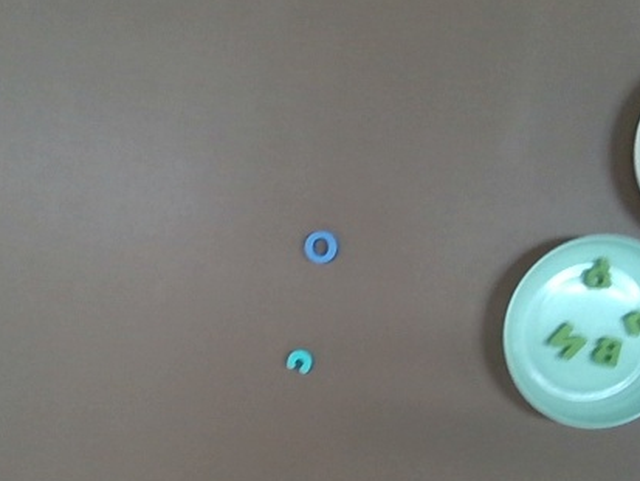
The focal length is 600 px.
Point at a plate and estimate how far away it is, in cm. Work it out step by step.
Position in the image: (598, 320)
Opposite edges: (599, 235), (599, 427)
Size in the image = 427 − 235 = 192 px
True size ≈ 20.0 cm
Distance = focal length × true size ÷ size in the image = 600 × 20.0 ÷ 192 = 62.5 cm
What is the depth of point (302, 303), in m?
0.63
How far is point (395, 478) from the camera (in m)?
0.65
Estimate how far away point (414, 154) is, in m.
0.62
